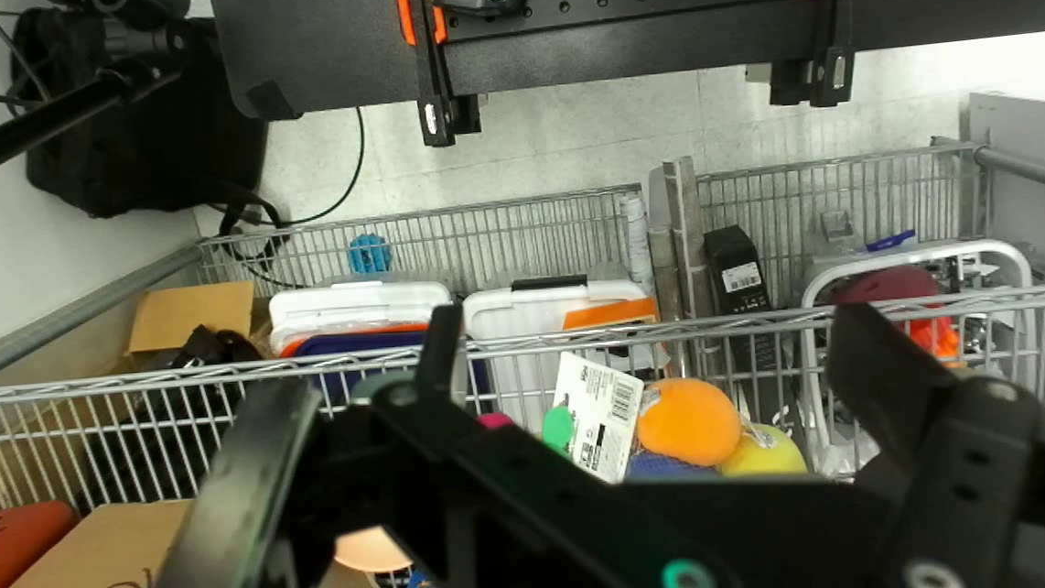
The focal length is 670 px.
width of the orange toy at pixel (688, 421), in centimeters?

The orange toy at pixel (688, 421): about 8cm.

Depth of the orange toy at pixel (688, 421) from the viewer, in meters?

The depth is 0.53m.

